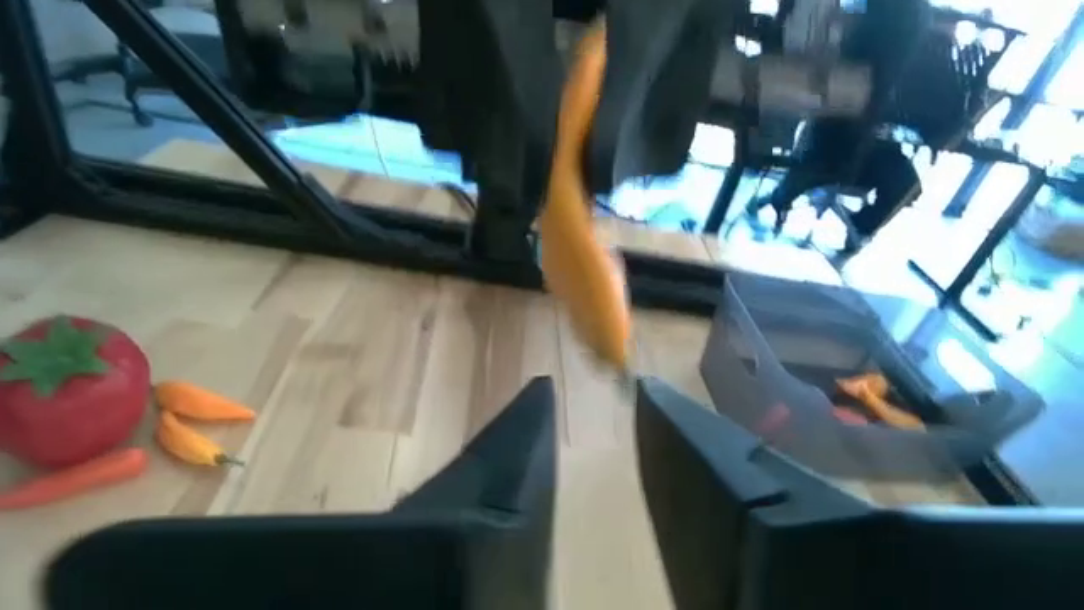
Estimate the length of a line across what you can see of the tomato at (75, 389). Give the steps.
Actual size: about 6.9 cm
Opposite edges: (75, 317), (75, 463)
Apparent size = 463 - 317 = 146 px
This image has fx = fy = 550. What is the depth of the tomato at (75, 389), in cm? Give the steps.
Distance from the camera = focal length * actual size / apparent size = 550 * 6.9 / 146 = 26.0 cm
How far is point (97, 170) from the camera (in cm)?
45.1
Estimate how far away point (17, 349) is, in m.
0.246
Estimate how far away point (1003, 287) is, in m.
3.155
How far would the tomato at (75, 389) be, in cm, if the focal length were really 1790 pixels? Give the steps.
Distance from the camera = focal length * actual size / apparent size = 1790 * 6.9 / 146 = 84.6 cm
